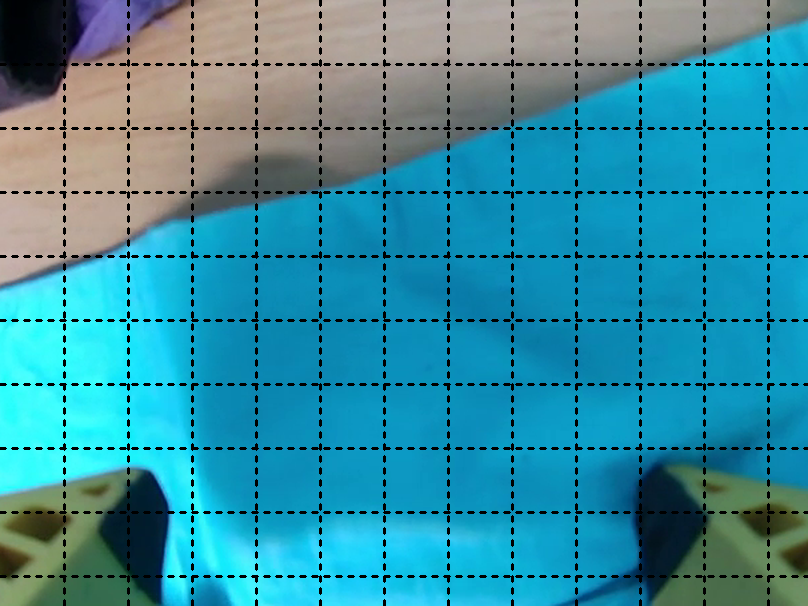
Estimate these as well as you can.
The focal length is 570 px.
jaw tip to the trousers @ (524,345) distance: 4 centimetres.
